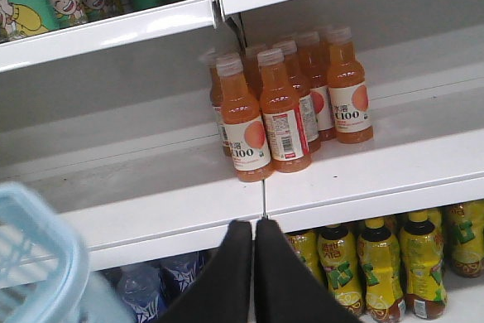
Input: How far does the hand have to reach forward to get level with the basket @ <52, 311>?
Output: around 0.093 m
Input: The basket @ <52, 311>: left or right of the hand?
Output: left
